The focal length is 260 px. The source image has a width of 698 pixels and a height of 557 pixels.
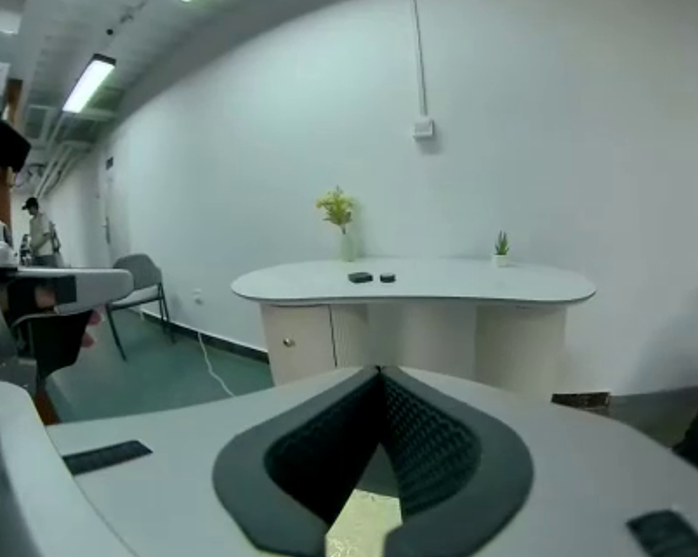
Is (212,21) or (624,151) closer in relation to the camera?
(624,151)

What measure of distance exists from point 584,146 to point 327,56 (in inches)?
51.39

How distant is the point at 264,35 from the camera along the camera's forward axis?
1207mm

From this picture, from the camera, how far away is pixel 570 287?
583 millimetres

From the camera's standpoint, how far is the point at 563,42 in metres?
0.599

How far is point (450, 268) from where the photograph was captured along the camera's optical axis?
930 mm

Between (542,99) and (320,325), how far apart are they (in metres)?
1.210

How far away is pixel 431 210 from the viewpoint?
3.501 ft

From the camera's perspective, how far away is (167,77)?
172.2 centimetres

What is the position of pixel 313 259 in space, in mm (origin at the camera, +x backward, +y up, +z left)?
(-1402, 99, 190)

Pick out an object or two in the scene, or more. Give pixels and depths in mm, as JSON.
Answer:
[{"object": "dressing table", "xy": [407, 287], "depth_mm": 746}]

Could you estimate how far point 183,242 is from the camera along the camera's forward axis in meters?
1.953

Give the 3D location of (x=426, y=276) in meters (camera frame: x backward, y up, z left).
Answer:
(-0.841, 0.002, -0.253)

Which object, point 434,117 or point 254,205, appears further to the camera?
point 254,205

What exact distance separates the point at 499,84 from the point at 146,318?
364.6cm

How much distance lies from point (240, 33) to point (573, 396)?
2927 millimetres

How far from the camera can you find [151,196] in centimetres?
209.9

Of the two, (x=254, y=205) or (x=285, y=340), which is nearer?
(x=285, y=340)
